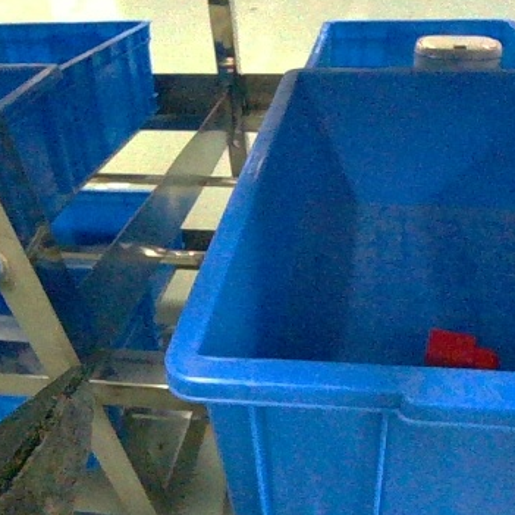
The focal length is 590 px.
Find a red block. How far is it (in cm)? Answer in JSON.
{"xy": [459, 348], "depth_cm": 46.8}
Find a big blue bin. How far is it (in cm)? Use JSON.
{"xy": [392, 399], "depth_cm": 26.7}
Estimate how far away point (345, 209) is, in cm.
73.3
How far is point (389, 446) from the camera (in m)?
0.297
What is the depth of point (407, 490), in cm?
32.2
